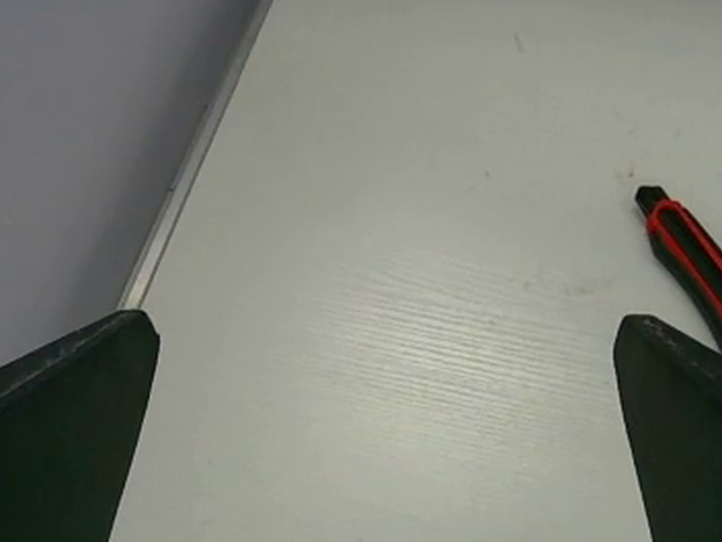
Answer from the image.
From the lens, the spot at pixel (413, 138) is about 55.3 centimetres away.
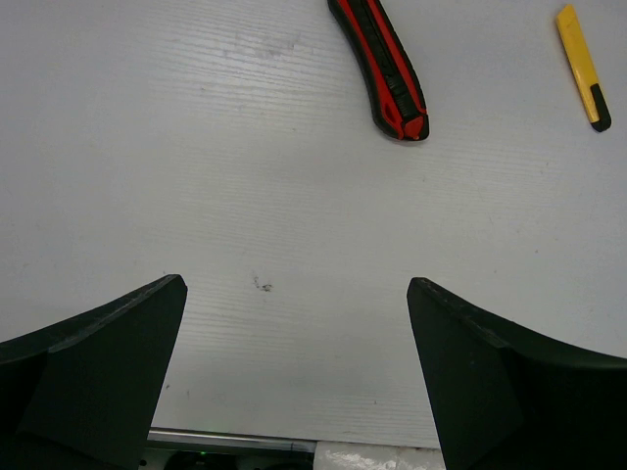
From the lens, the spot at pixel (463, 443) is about 9.6 centimetres away.
